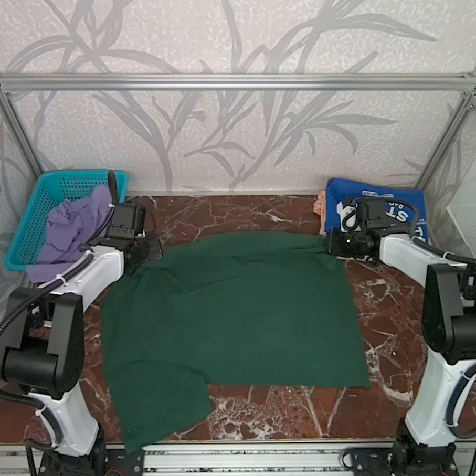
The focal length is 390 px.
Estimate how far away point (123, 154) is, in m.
1.170
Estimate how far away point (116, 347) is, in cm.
91.5
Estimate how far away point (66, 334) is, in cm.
49.0
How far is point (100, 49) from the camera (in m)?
0.926
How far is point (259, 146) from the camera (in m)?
1.154
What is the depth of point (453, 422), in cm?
60.7
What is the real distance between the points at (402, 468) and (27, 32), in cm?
118.2
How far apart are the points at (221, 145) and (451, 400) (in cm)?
83.3
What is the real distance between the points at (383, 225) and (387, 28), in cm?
46.5
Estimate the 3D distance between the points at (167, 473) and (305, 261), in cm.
60.1
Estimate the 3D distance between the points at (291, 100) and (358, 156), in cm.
30.5
